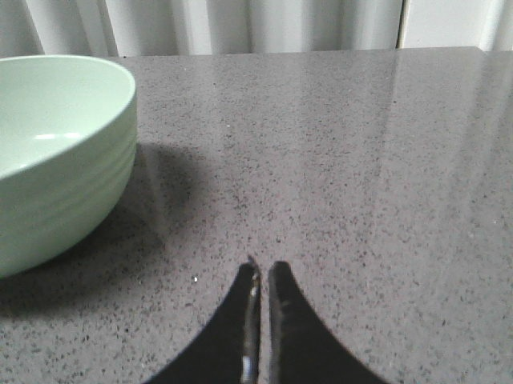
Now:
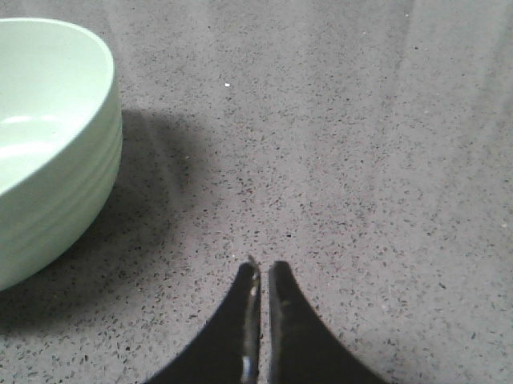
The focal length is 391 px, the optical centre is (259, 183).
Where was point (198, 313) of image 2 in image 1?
[193, 302]
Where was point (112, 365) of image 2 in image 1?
[111, 344]
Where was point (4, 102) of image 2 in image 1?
[33, 126]
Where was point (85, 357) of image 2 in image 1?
[86, 337]
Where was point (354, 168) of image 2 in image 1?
[339, 190]
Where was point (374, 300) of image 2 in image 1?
[354, 293]
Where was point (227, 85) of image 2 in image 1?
[228, 126]
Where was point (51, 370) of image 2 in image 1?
[54, 347]
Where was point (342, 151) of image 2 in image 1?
[328, 177]
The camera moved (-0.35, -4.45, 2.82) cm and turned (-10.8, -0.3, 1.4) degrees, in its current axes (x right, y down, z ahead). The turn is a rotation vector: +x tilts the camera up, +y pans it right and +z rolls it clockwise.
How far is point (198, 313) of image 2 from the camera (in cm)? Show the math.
Match in image 1: (193, 302)
Lens distortion: small
Corrected for the turn = (193, 302) rotated by (10.8, 0.3, -1.4) degrees = (200, 226)
Shift in y = 226 - 313 = -87 px
Pixels from centre = 226 - 183 = 43 px
Depth = (focal length * move down - pixels from centre * move ahead) / shift = (391 * (-4.45) - 43 * 2.82) / (-87) = (-1739.95 - 121.26) / (-87) = -1861.21 / (-87) = 21.4 cm
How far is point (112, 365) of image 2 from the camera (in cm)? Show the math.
Match in image 1: (111, 344)
Lens distortion: small
Corrected for the turn = (111, 344) rotated by (10.8, 0.3, -1.4) degrees = (125, 266)
Shift in y = 266 - 365 = -99 px
Pixels from centre = 266 - 183 = 83 px
Depth = (focal length * move down - pixels from centre * move ahead) / shift = (391 * (-4.45) - 83 * 2.82) / (-99) = (-1739.95 - 234.06) / (-99) = -1974.01 / (-99) = 19.9 cm
